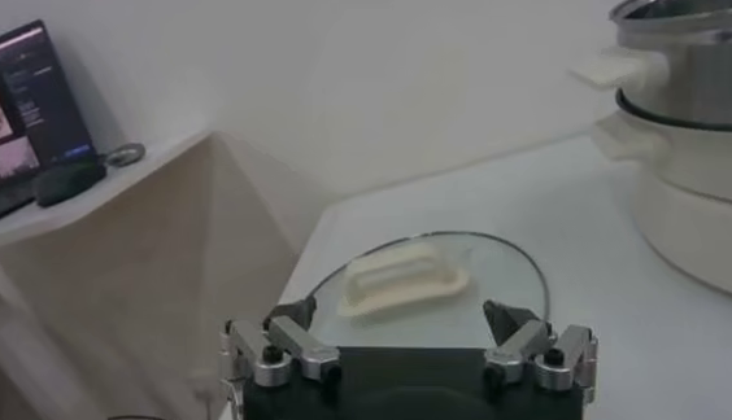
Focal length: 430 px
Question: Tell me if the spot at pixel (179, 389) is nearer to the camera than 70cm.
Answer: No

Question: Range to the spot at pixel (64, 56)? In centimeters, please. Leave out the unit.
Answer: 79.7

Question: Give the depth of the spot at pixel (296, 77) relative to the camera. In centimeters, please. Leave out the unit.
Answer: 73.2

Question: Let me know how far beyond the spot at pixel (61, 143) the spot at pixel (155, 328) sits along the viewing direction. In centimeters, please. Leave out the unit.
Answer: 27.5

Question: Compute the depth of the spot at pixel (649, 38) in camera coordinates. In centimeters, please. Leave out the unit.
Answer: 28.4

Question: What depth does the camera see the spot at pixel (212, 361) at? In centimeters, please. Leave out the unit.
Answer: 108.9

